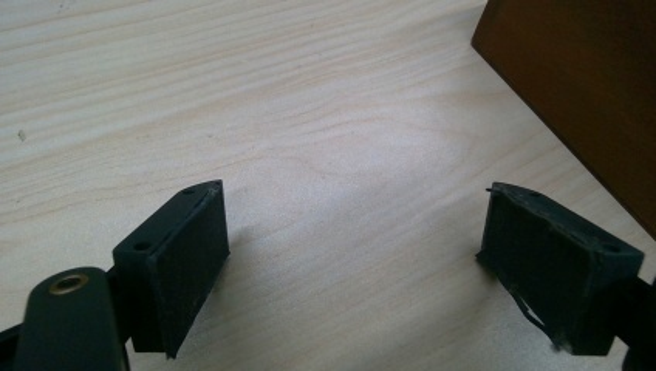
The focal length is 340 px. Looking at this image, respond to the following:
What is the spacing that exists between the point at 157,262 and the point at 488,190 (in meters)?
0.099

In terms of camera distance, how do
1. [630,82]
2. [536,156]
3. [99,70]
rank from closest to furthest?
1. [630,82]
2. [536,156]
3. [99,70]

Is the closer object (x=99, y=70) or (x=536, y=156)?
(x=536, y=156)

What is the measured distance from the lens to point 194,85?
13.6cm

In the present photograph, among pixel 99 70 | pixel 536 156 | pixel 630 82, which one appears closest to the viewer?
pixel 630 82

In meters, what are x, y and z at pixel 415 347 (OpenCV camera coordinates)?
(0.024, 0.044, 0.091)

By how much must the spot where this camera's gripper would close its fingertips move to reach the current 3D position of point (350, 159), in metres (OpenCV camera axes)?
(-0.002, -0.017, 0.005)

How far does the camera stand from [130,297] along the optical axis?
0.062m

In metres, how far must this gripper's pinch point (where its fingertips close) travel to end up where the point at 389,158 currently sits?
0.021

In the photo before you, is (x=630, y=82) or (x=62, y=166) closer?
(x=630, y=82)

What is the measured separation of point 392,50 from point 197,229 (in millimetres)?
112

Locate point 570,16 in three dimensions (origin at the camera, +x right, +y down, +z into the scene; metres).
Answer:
(0.074, -0.052, 0.102)

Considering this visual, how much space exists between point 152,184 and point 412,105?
99 mm

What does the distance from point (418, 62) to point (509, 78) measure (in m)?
0.036

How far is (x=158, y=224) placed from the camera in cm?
6.9

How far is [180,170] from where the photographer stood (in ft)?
0.387

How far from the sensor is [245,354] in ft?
0.298

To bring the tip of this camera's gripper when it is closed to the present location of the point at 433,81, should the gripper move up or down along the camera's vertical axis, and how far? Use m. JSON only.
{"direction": "up", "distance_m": 0.050}

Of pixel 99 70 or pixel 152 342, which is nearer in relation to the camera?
pixel 152 342

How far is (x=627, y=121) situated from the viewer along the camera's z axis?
3.84 inches

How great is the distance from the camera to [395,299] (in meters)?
0.097

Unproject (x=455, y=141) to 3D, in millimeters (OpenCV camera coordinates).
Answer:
(46, -16, 121)

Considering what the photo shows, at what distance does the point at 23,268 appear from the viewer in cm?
10.2

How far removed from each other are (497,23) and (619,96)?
0.051 metres

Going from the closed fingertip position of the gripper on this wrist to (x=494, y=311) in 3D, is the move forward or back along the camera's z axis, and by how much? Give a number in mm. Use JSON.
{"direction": "back", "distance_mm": 19}

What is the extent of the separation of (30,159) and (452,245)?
150mm

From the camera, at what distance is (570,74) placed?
10.8 centimetres
